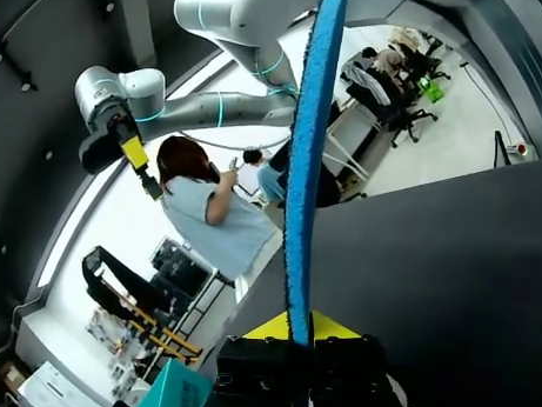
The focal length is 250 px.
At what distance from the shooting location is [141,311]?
203.5 centimetres

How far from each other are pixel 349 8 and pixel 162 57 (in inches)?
125.28

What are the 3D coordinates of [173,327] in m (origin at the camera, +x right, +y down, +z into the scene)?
(-1.100, 1.311, 2.314)

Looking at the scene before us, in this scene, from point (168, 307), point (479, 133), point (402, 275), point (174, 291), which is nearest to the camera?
point (402, 275)

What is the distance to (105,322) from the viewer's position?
100.34 inches

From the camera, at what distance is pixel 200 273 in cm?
252.3

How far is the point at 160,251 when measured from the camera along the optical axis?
8.356ft

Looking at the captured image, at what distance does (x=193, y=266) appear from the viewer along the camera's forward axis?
252.6 cm

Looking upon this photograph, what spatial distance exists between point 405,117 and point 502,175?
2.778 meters

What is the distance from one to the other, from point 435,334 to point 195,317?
3.204 m

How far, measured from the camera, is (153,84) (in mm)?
466

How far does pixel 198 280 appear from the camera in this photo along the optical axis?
2502 millimetres

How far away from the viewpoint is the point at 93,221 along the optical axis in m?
2.704

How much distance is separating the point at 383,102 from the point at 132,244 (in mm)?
3323

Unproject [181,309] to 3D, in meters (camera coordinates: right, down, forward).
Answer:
(-0.999, 1.125, 2.402)

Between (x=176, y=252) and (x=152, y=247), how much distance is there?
1.820 ft

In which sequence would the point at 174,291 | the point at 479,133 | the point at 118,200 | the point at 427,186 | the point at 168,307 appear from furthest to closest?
the point at 118,200
the point at 174,291
the point at 168,307
the point at 479,133
the point at 427,186

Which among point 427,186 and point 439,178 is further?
point 439,178

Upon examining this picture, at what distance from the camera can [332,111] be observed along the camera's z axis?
310.0 centimetres

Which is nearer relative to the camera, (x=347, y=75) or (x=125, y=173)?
(x=347, y=75)

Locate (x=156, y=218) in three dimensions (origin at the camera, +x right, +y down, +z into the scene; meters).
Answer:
(-1.437, 0.165, 2.887)

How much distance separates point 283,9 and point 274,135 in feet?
10.369

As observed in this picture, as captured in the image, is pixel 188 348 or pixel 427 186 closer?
pixel 427 186
